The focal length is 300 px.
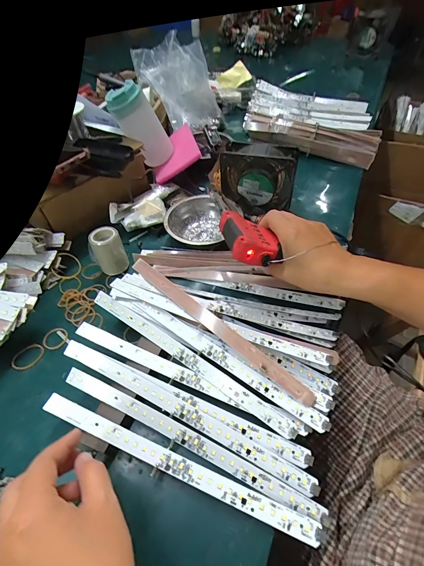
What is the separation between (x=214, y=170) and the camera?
0.566 m

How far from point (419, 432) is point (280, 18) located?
1.597 metres

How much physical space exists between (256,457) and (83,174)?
1.602 feet

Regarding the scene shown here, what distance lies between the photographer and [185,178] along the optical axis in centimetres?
63.6

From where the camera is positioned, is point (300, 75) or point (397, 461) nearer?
point (397, 461)

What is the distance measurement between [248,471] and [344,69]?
132.9 centimetres

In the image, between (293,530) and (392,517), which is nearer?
(293,530)

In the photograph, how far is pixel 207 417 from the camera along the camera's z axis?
1.014 feet

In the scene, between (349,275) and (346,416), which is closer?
(349,275)

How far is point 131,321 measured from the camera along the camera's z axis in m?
0.376

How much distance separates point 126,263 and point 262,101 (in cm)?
62.4

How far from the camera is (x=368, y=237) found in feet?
3.083

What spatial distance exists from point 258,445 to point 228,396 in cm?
5.5

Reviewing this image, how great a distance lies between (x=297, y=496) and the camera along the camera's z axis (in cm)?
27.0

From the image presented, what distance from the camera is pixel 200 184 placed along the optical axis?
0.648 m

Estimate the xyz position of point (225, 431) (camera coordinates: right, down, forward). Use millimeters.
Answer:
(14, 152, 303)

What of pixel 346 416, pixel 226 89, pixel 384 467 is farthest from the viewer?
pixel 226 89

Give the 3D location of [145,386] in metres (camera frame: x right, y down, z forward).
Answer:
(-0.074, 0.114, 0.325)

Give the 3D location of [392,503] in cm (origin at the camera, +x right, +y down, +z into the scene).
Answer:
(18.8, 22.8, 30.7)

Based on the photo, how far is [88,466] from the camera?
0.237 metres

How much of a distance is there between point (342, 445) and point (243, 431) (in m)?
0.189

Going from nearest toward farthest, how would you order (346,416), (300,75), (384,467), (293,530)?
1. (293,530)
2. (384,467)
3. (346,416)
4. (300,75)

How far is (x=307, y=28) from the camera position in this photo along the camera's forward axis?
1251mm
